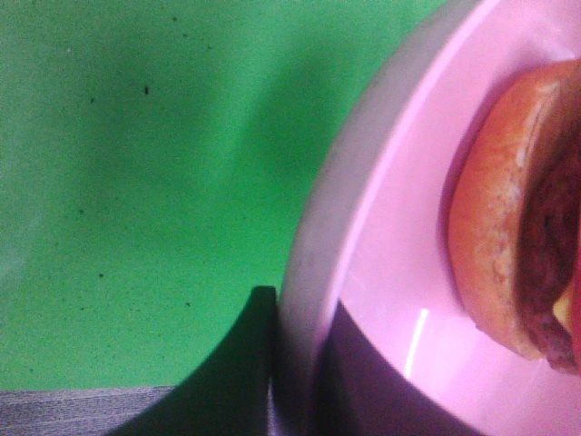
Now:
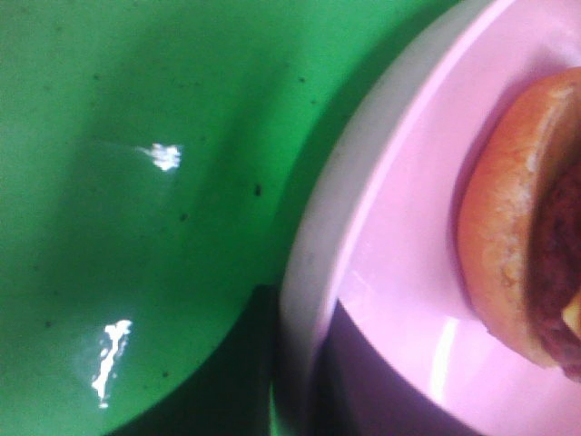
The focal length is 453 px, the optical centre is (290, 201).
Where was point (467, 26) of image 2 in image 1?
moved
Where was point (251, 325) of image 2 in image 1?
on the gripper
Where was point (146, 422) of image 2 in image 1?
on the gripper
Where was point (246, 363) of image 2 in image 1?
on the gripper
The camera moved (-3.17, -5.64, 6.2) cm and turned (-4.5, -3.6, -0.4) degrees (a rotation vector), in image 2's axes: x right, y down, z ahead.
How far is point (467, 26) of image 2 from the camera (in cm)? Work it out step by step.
Match in image 1: it moved, so can't triangulate
Depth by eye ≈ 9.0 cm
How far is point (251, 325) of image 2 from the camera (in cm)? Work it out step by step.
Match in image 1: it moves with the camera, so can't triangulate
Depth by eye ≈ 9.4 cm
